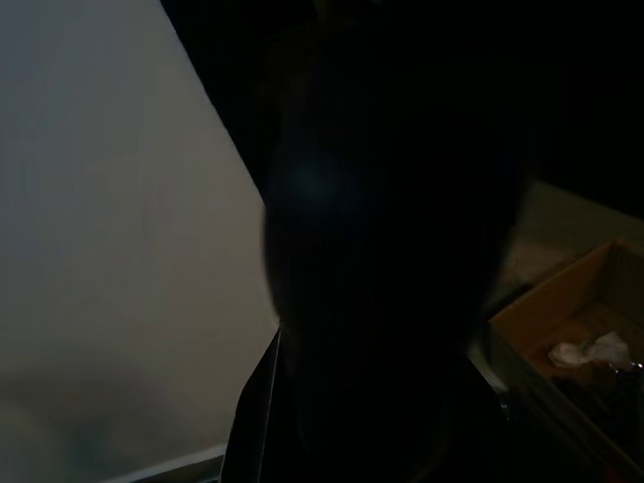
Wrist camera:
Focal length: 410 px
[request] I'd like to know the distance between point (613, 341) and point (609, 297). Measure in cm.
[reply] They're about 9.8 centimetres apart.
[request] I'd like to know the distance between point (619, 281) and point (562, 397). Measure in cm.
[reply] They're about 30.1 centimetres apart.
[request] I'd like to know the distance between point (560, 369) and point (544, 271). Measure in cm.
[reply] They're about 21.8 centimetres apart.
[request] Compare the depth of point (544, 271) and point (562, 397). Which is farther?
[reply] It would be point (544, 271).
